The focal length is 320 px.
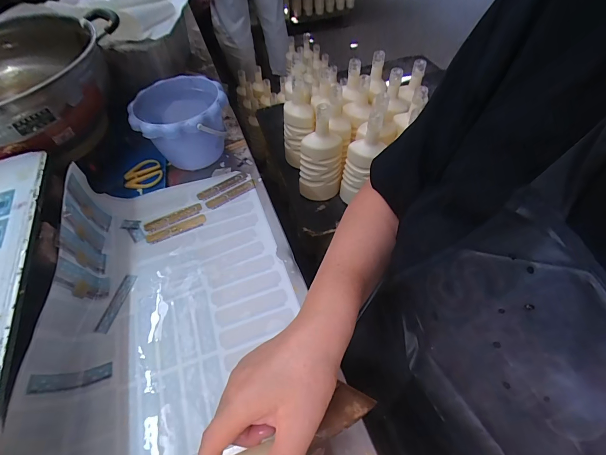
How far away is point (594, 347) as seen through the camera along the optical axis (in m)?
0.180

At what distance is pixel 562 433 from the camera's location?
0.194 metres

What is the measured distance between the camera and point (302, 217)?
888 millimetres

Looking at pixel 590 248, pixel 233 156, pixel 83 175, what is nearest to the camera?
pixel 590 248

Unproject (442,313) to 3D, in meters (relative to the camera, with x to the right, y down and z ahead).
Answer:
(0.108, 0.066, 0.246)

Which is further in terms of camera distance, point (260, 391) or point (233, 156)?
point (233, 156)

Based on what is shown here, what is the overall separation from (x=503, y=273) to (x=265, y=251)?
32.1cm

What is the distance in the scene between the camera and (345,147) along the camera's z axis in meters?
0.837

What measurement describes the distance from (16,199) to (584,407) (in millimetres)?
550

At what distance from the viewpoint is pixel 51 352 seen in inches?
14.34

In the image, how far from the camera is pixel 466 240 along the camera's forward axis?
0.766 ft

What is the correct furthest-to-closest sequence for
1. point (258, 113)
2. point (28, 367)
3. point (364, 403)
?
point (258, 113), point (28, 367), point (364, 403)

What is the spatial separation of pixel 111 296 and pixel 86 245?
7.7 centimetres

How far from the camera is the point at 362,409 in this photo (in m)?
0.247

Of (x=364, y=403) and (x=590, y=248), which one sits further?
(x=364, y=403)

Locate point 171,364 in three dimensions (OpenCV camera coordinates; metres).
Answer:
(-0.157, 0.163, 0.380)

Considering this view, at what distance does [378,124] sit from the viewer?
691mm

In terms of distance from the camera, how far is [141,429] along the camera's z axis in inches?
13.66

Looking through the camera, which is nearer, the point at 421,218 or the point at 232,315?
the point at 421,218

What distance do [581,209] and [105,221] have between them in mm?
566

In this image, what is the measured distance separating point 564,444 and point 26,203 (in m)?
0.534

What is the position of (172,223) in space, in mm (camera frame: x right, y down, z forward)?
(-211, -6, 517)

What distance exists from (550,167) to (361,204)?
0.197m
